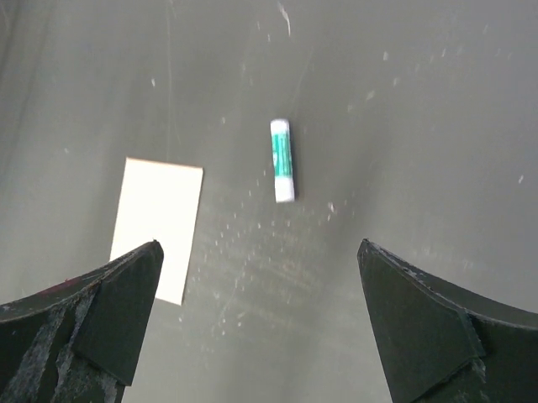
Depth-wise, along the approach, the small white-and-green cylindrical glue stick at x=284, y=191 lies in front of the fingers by 5.8 in.
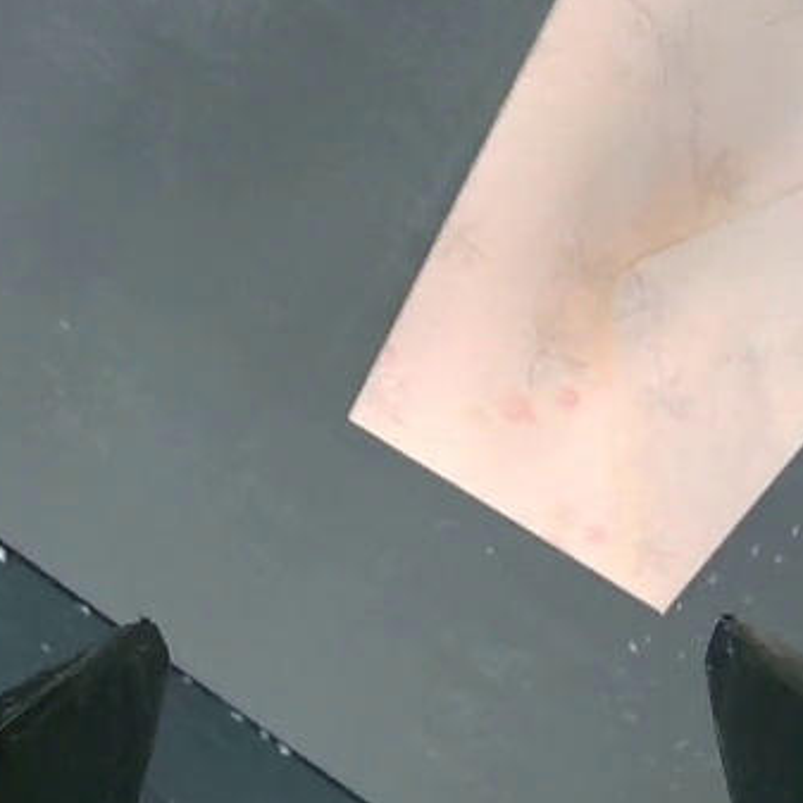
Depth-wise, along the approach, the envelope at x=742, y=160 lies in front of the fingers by 4.9 in.
